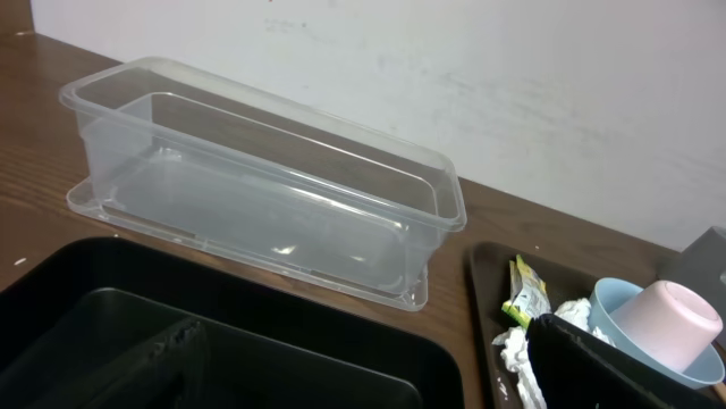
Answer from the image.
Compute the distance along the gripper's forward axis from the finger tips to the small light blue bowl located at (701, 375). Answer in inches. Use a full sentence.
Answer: Ignoring sideways offset, the small light blue bowl located at (701, 375) is ahead of the fingertips along the approach axis by 6.0 in.
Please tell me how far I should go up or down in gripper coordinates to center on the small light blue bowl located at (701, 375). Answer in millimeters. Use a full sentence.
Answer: The up/down offset of the small light blue bowl located at (701, 375) from the tool axis, in the end effector's frame, is 203 mm down.
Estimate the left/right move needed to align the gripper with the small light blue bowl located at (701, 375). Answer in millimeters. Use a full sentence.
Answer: The side-to-side move that centers the gripper on the small light blue bowl located at (701, 375) is 295 mm to the right.
